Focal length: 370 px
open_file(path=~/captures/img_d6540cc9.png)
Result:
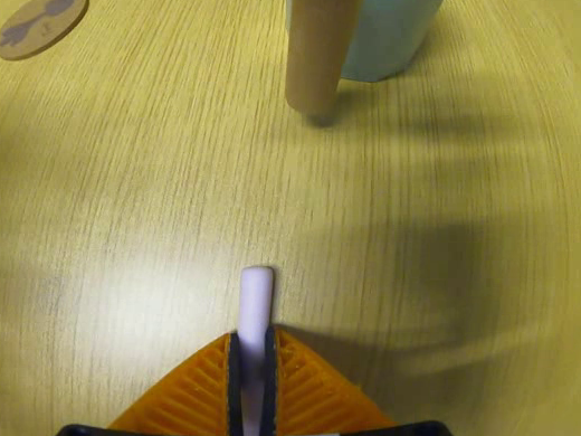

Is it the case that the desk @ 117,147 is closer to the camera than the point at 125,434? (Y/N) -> N.
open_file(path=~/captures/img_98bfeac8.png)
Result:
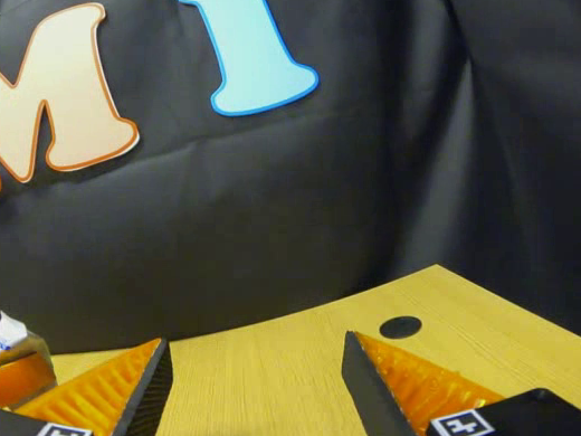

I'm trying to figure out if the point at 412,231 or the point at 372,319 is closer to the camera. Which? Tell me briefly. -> The point at 372,319, it seems.
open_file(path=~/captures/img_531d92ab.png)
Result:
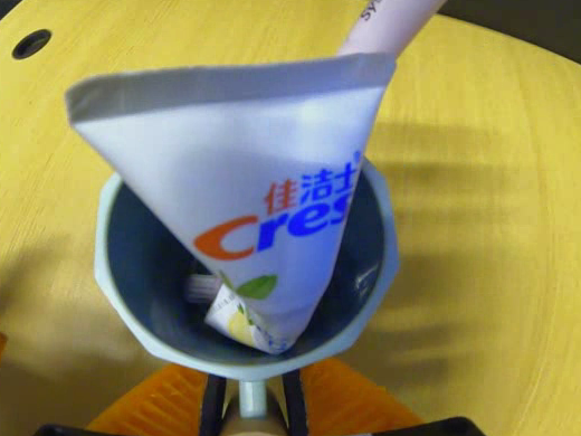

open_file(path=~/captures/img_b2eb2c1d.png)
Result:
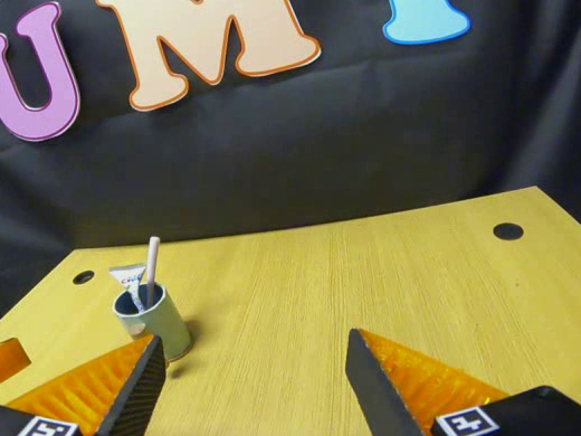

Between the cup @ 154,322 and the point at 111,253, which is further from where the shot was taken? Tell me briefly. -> The point at 111,253, I'd say.
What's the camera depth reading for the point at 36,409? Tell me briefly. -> 7.7 cm, roughly.
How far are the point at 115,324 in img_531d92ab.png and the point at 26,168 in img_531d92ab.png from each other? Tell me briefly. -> 14.6 cm or so.
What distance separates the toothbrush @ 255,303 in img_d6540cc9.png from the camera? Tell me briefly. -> The toothbrush @ 255,303 in img_d6540cc9.png sits about 14.1 cm away.
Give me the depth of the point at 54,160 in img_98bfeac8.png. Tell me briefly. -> It's about 44.7 cm away.
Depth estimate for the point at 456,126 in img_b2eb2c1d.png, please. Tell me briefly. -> That's 61.4 cm.
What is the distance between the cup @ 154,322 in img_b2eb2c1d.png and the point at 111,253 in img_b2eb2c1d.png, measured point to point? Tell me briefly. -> Looks like 45.1 cm.
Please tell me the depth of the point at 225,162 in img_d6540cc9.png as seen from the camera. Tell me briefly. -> Maybe 16.0 cm.
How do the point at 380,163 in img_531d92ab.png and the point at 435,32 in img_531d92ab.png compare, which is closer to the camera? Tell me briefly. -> Pretty sure it's the point at 380,163 in img_531d92ab.png.
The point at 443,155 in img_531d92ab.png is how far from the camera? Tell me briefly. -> About 21.4 cm.
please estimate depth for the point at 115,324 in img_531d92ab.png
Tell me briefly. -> 17.7 cm, roughly.
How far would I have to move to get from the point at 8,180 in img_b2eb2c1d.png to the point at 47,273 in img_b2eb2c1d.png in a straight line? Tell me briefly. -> Looks like 29.1 cm.
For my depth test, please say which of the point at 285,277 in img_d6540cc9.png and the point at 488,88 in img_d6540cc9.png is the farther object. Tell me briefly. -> The point at 488,88 in img_d6540cc9.png lies farther out.
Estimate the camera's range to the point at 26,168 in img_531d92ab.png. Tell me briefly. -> 20.6 cm or so.
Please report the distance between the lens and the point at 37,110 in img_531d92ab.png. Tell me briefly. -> Close to 22.3 cm.
